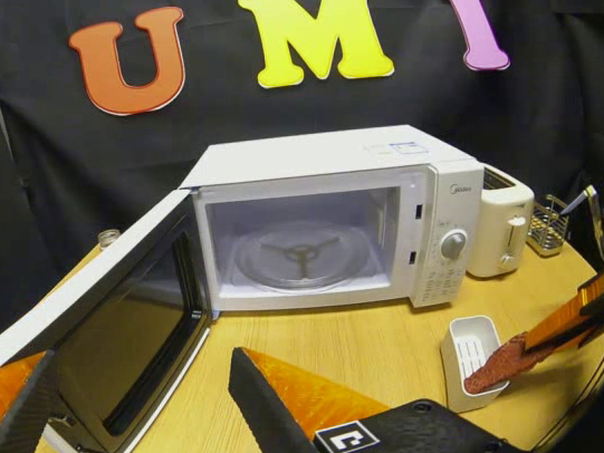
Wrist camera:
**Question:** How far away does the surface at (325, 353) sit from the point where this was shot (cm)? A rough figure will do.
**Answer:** The depth is 45 centimetres.

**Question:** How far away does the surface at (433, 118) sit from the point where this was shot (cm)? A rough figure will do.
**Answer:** The depth is 85 centimetres.

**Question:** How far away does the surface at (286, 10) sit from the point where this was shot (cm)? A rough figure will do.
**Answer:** The depth is 72 centimetres.

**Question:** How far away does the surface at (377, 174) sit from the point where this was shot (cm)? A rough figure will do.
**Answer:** The depth is 43 centimetres.

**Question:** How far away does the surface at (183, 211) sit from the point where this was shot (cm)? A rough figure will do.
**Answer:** The depth is 39 centimetres.

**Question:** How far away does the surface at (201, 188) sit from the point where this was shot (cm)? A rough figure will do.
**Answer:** The depth is 41 centimetres.

